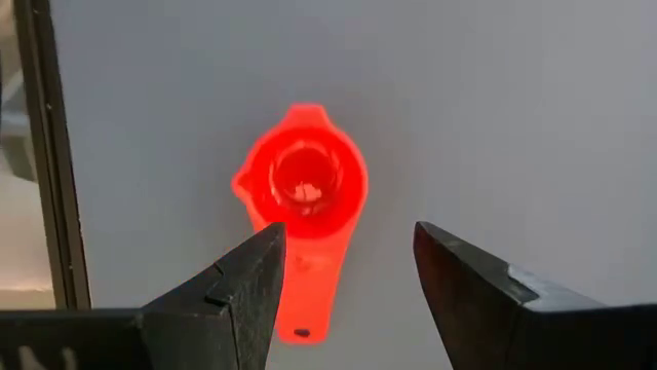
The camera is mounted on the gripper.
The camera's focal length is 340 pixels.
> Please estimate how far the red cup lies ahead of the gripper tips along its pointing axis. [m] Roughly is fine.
0.07
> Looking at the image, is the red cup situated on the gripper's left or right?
left
